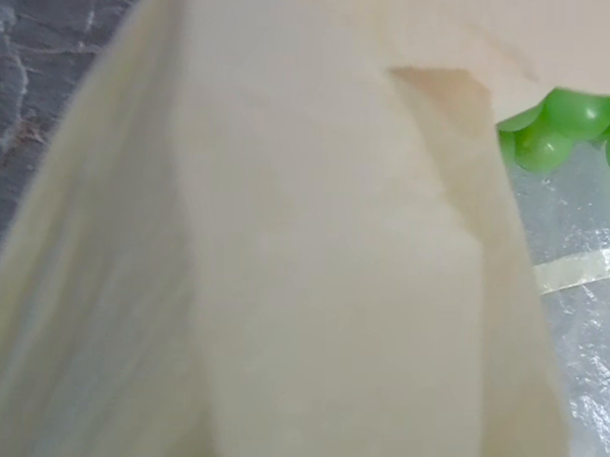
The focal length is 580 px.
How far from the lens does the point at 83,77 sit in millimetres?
141

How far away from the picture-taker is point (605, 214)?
0.525ft

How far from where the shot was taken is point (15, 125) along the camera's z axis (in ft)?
0.458

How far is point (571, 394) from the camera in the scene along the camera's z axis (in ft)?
0.515

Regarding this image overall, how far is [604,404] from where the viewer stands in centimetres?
15.9

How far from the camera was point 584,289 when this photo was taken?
15.9 centimetres
